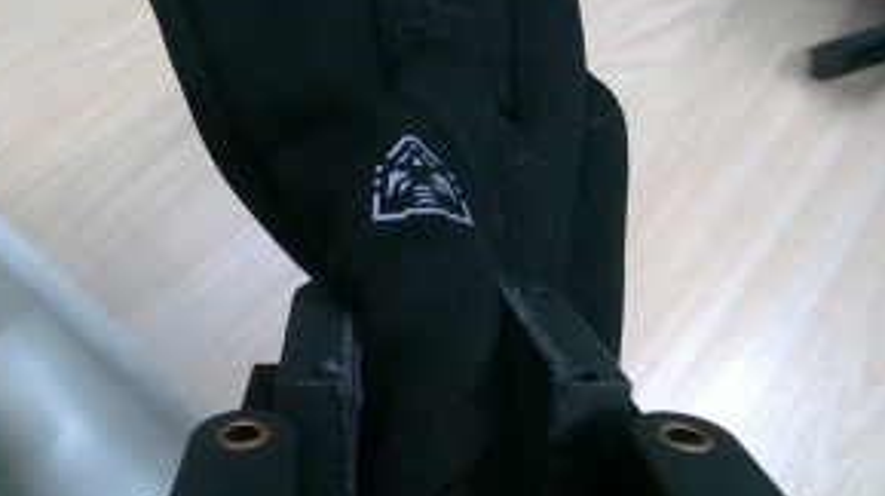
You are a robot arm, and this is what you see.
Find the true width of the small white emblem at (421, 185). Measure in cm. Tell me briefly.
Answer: Edge to edge, the small white emblem at (421, 185) spans 1.2 centimeters.
